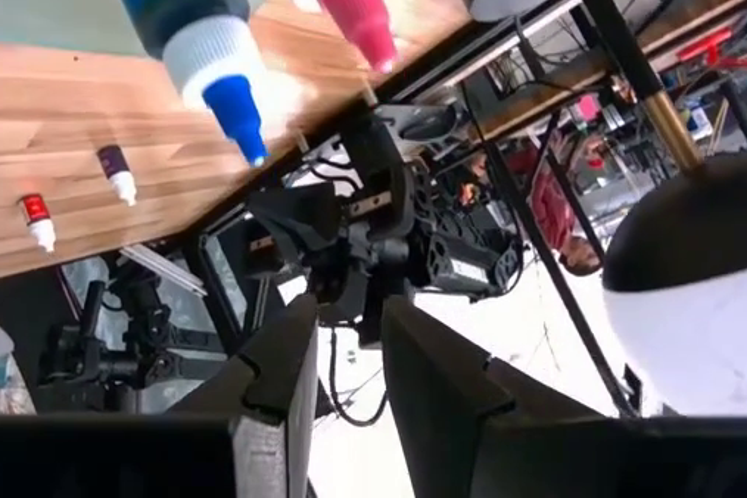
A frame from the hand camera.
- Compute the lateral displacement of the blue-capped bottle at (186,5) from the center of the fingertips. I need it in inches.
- 1.8 in left
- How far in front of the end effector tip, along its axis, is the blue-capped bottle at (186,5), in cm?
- 4.7 cm
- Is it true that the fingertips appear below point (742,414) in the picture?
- no
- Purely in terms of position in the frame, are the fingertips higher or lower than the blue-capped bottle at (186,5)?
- lower
